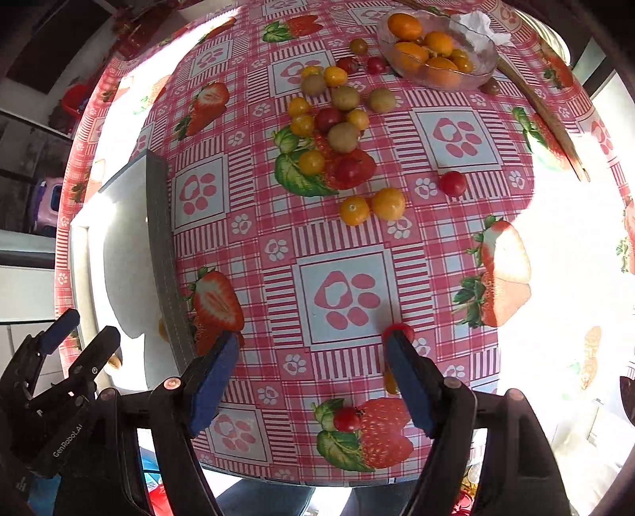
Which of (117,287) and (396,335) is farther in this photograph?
(117,287)

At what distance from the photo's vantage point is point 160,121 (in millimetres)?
247

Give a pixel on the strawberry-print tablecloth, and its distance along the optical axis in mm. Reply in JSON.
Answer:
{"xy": [341, 293], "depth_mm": 183}

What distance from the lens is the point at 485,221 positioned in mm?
159

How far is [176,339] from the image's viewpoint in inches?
7.21

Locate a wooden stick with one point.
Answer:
[556, 131]

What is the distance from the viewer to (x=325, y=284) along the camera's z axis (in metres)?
0.185

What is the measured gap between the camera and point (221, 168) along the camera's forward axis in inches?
8.43

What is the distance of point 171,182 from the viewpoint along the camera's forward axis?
0.230 metres

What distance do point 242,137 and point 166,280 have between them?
6.14 inches

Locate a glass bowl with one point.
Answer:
(482, 73)

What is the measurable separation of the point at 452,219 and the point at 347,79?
0.165m

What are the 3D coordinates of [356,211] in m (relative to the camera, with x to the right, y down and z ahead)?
(0.031, -0.041, 0.165)

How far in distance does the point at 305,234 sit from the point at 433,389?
0.489ft

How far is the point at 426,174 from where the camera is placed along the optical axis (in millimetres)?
172

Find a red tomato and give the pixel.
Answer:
(408,331)

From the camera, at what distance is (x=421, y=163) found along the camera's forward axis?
173 millimetres

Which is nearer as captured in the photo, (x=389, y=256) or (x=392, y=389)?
(x=392, y=389)

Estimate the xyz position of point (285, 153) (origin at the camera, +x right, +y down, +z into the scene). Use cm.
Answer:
(-2.3, -10.4, 19.9)

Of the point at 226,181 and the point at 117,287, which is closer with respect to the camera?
the point at 226,181

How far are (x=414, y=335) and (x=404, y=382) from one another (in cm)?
8.5
